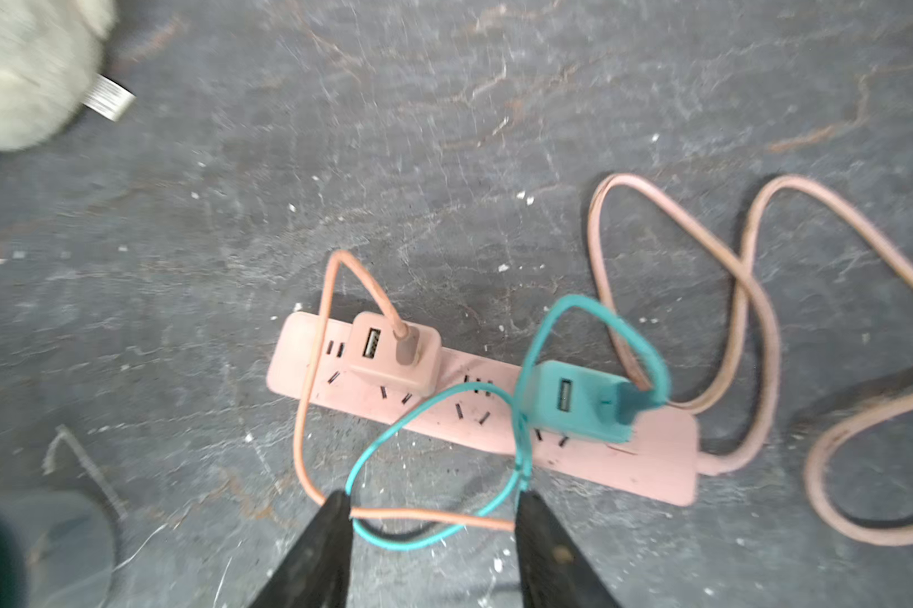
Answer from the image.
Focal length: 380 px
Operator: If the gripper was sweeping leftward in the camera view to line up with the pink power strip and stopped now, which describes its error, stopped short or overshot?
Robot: Overshot.
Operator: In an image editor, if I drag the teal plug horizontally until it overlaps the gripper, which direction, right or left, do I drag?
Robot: Left.
